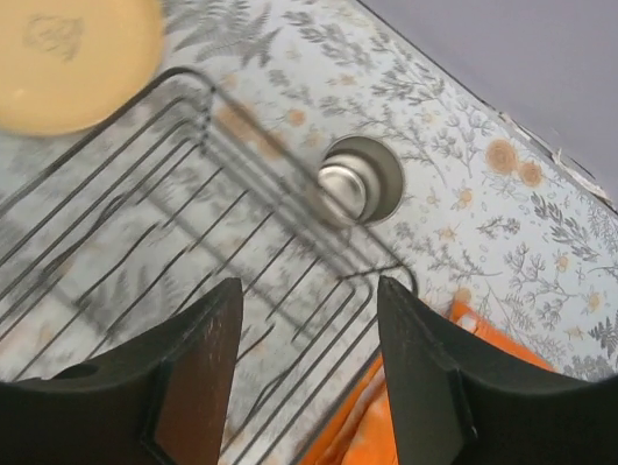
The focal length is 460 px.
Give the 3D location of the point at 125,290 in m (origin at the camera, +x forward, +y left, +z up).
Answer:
(0.405, 0.163, -0.051)

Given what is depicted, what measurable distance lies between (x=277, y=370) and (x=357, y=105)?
0.903ft

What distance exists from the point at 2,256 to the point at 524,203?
516mm

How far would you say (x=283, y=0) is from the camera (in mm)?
467

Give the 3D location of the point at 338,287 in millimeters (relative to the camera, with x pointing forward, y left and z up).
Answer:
(448, -28, -53)

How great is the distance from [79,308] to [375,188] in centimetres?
28.5

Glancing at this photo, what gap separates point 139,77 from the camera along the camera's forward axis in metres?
0.415

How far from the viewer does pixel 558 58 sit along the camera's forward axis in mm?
420

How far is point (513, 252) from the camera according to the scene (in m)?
0.495

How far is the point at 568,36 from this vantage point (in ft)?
1.294

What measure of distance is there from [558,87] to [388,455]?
1.257 ft

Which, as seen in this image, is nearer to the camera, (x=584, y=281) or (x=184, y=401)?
(x=184, y=401)

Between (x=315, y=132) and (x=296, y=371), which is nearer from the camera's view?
(x=296, y=371)

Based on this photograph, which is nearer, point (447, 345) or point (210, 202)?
point (447, 345)

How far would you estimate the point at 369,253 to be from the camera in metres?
0.458

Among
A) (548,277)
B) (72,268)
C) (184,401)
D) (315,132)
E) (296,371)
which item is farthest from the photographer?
(548,277)

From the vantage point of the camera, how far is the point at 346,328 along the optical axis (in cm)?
44.3

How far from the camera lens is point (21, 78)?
0.399m

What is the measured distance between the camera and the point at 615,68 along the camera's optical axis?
15.54 inches

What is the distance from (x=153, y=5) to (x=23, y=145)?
0.170 meters

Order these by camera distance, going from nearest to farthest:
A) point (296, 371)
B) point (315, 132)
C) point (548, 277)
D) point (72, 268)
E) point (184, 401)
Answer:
point (184, 401)
point (72, 268)
point (296, 371)
point (315, 132)
point (548, 277)

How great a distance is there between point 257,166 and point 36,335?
0.242 metres

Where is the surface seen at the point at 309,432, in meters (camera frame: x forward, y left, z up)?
(0.427, 0.000, -0.187)
